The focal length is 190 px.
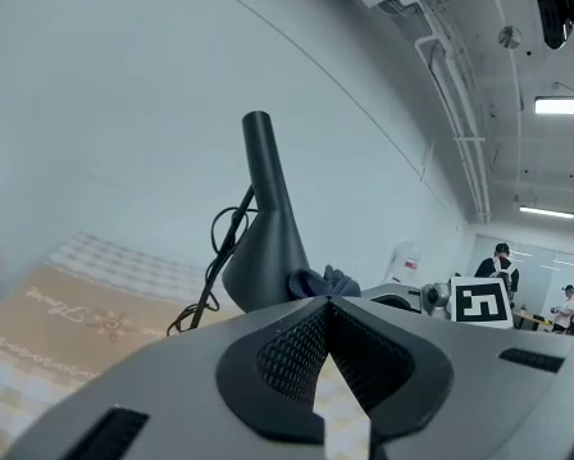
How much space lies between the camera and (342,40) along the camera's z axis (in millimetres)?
1024

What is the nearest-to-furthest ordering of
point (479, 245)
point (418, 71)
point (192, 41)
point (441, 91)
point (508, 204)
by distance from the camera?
point (192, 41) → point (441, 91) → point (418, 71) → point (508, 204) → point (479, 245)

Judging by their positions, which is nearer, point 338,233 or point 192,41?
point 192,41

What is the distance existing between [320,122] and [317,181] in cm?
39.9

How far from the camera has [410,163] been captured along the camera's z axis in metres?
1.762

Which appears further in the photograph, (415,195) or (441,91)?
(415,195)

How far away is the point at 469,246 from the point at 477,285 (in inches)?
224.53

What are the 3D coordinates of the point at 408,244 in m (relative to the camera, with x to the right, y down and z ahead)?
(1.287, 0.189, 1.843)

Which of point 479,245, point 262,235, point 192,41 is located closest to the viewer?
point 262,235

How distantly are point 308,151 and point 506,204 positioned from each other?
535.7 cm

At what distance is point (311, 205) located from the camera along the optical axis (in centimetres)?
125.6

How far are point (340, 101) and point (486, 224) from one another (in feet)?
17.079

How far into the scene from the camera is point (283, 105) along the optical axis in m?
0.994

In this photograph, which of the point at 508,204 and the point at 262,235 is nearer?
the point at 262,235

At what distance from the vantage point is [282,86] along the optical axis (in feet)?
3.138

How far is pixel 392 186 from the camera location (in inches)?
65.69

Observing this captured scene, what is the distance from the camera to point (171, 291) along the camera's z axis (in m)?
0.653

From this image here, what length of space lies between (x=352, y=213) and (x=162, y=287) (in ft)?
4.274

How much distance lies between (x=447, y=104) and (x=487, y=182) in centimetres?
196.9

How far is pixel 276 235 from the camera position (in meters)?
0.239

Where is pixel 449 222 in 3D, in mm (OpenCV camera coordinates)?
(2921, -46, 2784)

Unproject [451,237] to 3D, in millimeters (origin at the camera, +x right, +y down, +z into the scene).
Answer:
(3236, 269, 3039)

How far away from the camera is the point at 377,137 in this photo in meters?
1.425
